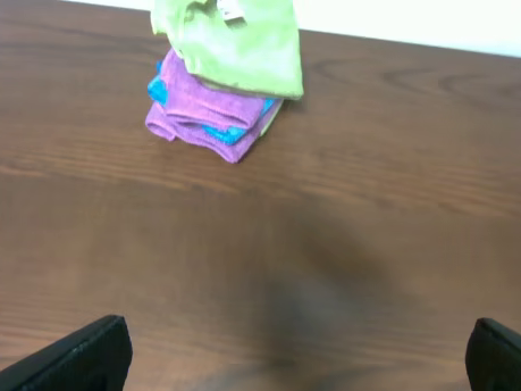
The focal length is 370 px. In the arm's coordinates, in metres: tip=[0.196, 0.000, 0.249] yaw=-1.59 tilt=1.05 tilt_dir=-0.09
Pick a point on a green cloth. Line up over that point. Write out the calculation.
Green cloth: pixel (241, 52)
Where the gripper would land: below the image
Gap right in the image ≈ -0.042 m
Gap up in the image ≈ 0.334 m
Image right, in the arm's axes = (cos(yaw), sin(yaw)) = (cos(-1.59), sin(-1.59)) = (-0.019, -1.000)
Image up, in the arm's axes = (-sin(yaw), cos(yaw)) = (1.000, -0.019)
Move = gap right × image right + gap up × image up = -0.042 × (-0.019, -1.000) + 0.334 × (1.000, -0.019) = (0.335, 0.036) m
Target = tip + move = (0.196, 0.000) + (0.335, 0.036) = (0.531, 0.036) m
Distance to move = √(0.335² + 0.036²) = 0.337 m
Already lined up (within 0.02 m)? 0.337 ≥ 0.02, so no
